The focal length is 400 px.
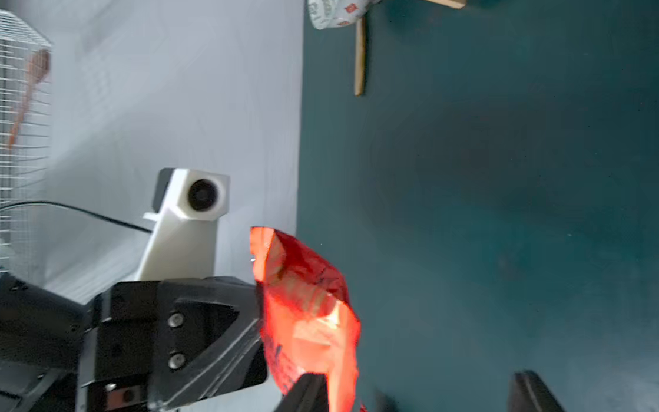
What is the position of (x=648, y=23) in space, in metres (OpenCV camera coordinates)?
(0.135, -0.072, 0.141)

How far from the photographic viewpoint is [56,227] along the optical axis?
0.654 meters

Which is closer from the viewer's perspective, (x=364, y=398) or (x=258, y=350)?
(x=258, y=350)

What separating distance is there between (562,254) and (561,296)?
0.020 m

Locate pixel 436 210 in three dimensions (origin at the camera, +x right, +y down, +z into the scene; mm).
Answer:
(81, 3, 285)

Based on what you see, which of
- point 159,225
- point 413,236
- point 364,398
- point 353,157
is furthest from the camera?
point 353,157

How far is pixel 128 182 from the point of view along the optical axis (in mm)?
664

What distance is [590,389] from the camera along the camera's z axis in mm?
169

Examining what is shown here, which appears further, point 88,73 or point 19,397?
point 88,73

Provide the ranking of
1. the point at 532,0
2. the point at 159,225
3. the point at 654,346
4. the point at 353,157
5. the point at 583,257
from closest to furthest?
the point at 654,346, the point at 583,257, the point at 532,0, the point at 159,225, the point at 353,157

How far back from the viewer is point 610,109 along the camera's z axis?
0.157 metres

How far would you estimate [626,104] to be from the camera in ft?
0.494

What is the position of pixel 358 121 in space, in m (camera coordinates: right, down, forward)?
(0.035, -0.086, 0.424)

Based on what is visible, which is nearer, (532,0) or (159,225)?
(532,0)

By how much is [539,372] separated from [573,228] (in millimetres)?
74

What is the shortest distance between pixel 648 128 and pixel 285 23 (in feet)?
2.094

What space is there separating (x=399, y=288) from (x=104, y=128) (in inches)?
20.60

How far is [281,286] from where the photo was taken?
0.581 ft

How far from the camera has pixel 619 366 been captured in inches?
6.15

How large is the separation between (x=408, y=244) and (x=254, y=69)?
473mm

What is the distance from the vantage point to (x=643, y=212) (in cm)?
14.5

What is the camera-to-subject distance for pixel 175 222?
10.62 inches

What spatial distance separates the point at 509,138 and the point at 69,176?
0.634 meters
